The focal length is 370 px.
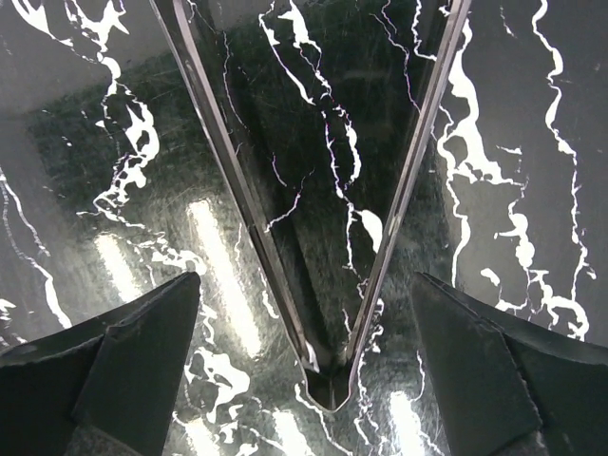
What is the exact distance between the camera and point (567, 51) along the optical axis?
153 mm

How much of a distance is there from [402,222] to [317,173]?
1.92 inches

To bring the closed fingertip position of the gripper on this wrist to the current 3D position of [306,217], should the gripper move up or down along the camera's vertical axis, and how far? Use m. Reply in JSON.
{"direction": "up", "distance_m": 0.027}

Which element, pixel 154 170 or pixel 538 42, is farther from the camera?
pixel 154 170

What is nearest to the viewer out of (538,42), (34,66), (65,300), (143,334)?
(143,334)

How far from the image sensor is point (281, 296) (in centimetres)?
20.8

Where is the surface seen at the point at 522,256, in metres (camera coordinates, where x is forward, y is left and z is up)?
(0.184, -0.107, -0.012)

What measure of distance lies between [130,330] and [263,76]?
12.5 cm

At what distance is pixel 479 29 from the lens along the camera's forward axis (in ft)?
0.51

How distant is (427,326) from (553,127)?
0.359 feet

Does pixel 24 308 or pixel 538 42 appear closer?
pixel 538 42

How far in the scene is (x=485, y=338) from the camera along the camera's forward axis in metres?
0.09

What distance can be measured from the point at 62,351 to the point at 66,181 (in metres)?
0.16

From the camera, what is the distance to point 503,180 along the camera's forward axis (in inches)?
6.82

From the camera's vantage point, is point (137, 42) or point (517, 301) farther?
point (517, 301)

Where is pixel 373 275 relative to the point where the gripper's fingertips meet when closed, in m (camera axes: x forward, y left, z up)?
(0.048, -0.037, -0.003)

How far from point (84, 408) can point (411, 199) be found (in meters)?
0.15

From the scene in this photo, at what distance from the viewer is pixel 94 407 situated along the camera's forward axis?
0.254 ft

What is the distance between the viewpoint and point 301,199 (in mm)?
187

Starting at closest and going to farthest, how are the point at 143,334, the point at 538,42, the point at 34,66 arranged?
the point at 143,334
the point at 538,42
the point at 34,66

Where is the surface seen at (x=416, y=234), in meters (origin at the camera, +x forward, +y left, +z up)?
(0.187, -0.055, -0.001)

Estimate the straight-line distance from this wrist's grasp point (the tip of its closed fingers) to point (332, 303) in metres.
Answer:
0.06

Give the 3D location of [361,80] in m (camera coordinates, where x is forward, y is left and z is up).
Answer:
(0.166, -0.024, 0.068)

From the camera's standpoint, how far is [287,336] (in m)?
0.22

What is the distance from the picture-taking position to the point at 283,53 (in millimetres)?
166

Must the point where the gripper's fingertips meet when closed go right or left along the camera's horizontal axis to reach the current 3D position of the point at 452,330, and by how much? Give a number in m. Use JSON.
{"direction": "right", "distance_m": 0.044}

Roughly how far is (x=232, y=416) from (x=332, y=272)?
0.410ft
